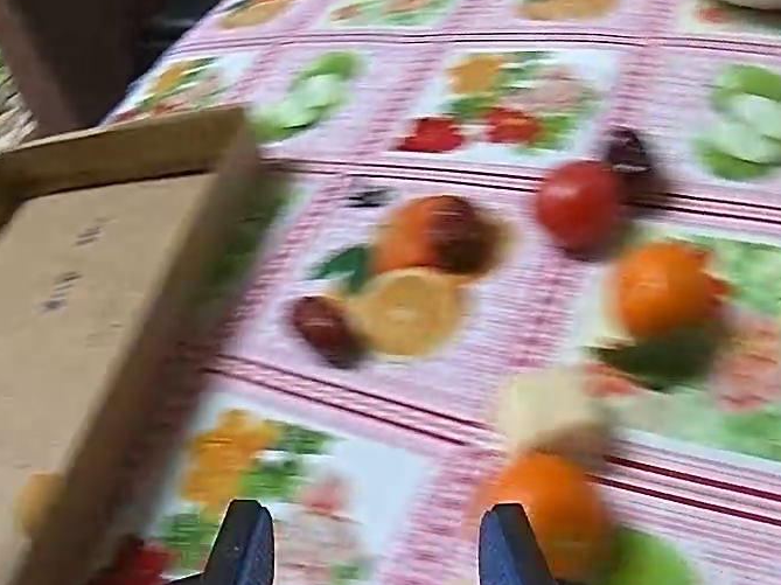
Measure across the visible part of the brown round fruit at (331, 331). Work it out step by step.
True size ≈ 3.0 cm
Opposite edges: (296, 301), (358, 355)
Apparent size = √((358 − 296)² + (355 − 301)²) = 82 px
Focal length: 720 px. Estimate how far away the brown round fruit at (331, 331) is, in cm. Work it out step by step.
Depth = focal length × true size / apparent size = 720 × 3.0 / 82 = 26.3 cm
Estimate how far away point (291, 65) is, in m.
0.436
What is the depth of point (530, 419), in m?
0.194
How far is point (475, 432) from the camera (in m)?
0.229
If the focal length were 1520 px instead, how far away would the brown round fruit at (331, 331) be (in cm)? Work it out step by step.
Depth = focal length × true size / apparent size = 1520 × 3.0 / 82 = 55.6 cm
